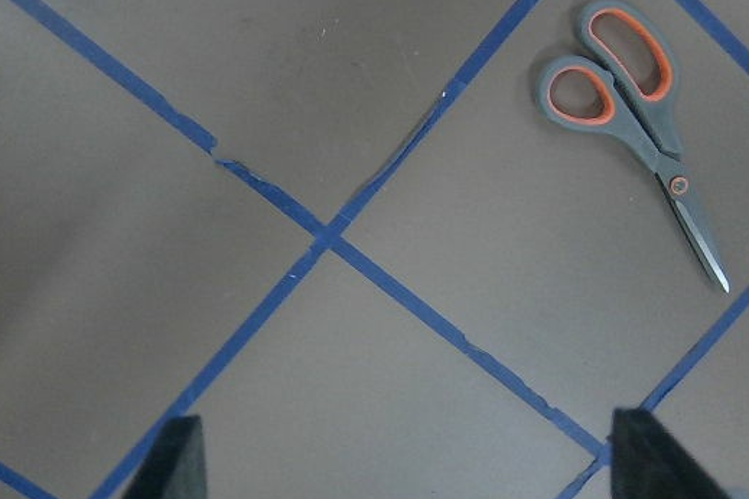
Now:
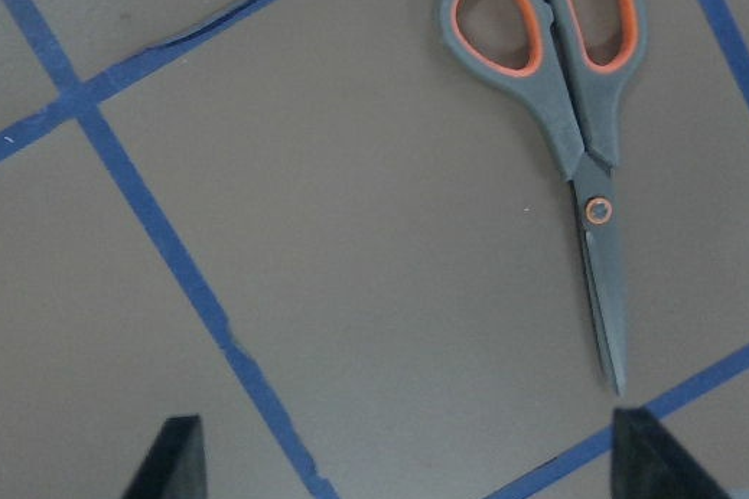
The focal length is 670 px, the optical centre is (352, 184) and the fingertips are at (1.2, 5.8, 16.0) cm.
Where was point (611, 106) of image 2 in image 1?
[667, 118]
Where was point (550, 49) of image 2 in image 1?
[618, 98]
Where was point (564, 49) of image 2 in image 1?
[627, 95]
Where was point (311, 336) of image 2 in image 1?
[518, 325]
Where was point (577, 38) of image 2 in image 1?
[633, 84]
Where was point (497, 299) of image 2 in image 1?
[628, 260]
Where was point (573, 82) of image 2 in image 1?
[639, 113]
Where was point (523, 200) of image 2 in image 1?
[627, 194]
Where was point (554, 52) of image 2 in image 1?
[621, 99]
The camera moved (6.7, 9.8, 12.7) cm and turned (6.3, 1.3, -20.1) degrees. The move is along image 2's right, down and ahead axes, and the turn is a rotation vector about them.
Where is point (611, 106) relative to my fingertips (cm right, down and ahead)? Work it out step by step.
In image 1: (667, 118)
Lens distortion: small
With the camera's turn undone = (667, 118) rotated by (-6.3, -1.3, 20.1) degrees = (641, 299)
Parallax in y = 299 − 106 = 193 px
Pixels from centre = 299 − 184 = 115 px
Depth = (focal length × move down − pixels from centre × move ahead) ÷ parallax = (670 × 9.8 − 115 × 12.7) ÷ 193 = (6566 − 1460.5) ÷ 193 = 5105.5 ÷ 193 = 26.5 cm
Right of the camera = (x − centre x) × depth ÷ focal length = (611 − 352) × 26.5 ÷ 670 = 10.2 cm
Down from the camera = (y − centre y) × depth ÷ focal length = (106 − 184) × 26.5 ÷ 670 = -3.1 cm
From the fingertips = (right, down, depth) − fingertips = (10.2, -3.1, 26.5) − (1.2, 5.8, 16.0) = (9.0, -8.9, 10.5) cm
Between the fingers? no
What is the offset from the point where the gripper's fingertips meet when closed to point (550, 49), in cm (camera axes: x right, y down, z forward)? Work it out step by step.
In image 1: (618, 98)
Lens distortion: small
With the camera's turn undone = (618, 98) rotated by (-6.3, -1.3, 20.1) degrees = (601, 264)
Parallax in y = 264 − 49 = 215 px
Pixels from centre = 264 − 184 = 80 px
Depth = (focal length × move down − pixels from centre × move ahead) ÷ parallax = (670 × 9.8 − 80 × 12.7) ÷ 215 = (6566 − 1016) ÷ 215 = 5550 ÷ 215 = 25.8 cm
Right of the camera = (x − centre x) × depth ÷ focal length = (550 − 352) × 25.8 ÷ 670 = 7.6 cm
Down from the camera = (y − centre y) × depth ÷ focal length = (49 − 184) × 25.8 ÷ 670 = -5.2 cm
From the fingertips = (right, down, depth) − fingertips = (7.6, -5.2, 25.8) − (1.2, 5.8, 16.0) = (6.4, -11.0, 9.8) cm
Between the fingers? no
